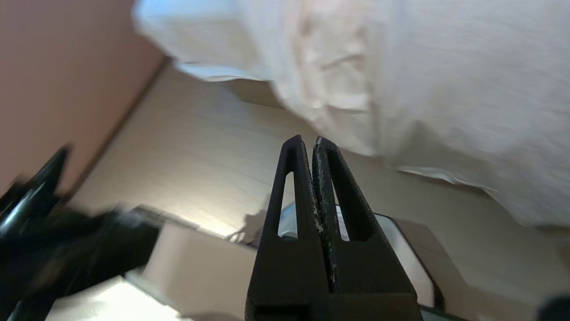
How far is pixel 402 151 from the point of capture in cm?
61.1

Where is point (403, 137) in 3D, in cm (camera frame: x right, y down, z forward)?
(21.5, -4.2, 56.7)

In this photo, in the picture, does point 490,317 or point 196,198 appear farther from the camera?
point 196,198

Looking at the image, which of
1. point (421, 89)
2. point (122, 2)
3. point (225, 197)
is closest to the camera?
point (421, 89)

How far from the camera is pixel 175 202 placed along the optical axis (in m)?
1.426

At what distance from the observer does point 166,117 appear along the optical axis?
1.778 m

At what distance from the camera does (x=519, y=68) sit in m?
0.378

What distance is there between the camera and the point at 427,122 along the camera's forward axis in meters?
0.496

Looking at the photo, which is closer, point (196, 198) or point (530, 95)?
point (530, 95)

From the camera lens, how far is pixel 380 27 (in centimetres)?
52.2

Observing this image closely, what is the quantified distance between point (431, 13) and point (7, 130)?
1.961 meters

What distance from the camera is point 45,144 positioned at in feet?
5.589

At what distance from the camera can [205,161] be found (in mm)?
1438

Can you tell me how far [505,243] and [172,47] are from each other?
4.013ft

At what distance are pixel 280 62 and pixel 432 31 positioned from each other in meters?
0.272

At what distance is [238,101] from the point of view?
4.996ft

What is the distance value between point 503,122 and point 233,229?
0.970 meters

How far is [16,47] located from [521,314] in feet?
7.260

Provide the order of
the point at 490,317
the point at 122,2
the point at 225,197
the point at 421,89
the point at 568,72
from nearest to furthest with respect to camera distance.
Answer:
the point at 568,72
the point at 421,89
the point at 490,317
the point at 225,197
the point at 122,2

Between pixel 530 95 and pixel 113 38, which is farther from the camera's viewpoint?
pixel 113 38

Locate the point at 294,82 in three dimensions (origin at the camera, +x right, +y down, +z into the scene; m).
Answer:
(0.018, -0.144, 0.578)

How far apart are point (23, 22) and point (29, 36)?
6.4cm

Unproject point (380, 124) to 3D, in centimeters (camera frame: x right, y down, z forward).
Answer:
(18.3, -6.9, 59.9)
